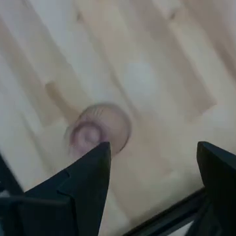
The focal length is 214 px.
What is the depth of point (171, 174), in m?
0.272
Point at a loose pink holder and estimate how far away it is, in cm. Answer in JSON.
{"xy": [98, 130], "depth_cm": 27.2}
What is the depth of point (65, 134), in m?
0.276
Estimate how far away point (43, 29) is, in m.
0.274
